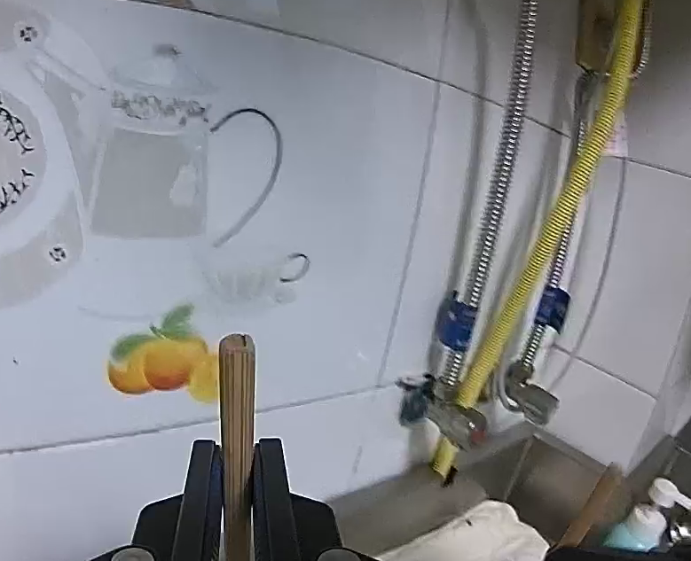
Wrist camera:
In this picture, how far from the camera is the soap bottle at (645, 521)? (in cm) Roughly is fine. 51 centimetres.
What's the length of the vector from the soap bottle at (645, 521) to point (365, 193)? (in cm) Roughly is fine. 48 centimetres.
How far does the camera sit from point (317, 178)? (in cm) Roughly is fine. 34 centimetres.
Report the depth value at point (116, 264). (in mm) 270 millimetres.
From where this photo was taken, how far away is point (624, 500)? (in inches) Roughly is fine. 22 inches.
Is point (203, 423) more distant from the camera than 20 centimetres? Yes.
